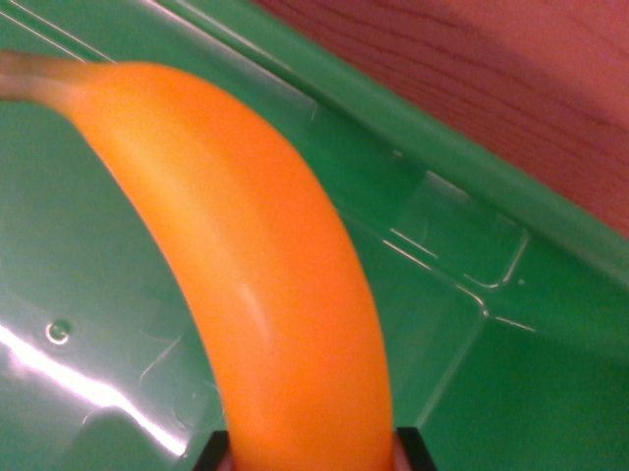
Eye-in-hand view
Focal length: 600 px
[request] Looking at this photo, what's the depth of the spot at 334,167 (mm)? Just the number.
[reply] 282
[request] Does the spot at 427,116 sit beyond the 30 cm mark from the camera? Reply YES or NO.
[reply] NO
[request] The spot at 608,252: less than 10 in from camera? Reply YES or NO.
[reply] YES
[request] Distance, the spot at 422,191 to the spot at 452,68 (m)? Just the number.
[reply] 0.059
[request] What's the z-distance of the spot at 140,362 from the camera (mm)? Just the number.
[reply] 288
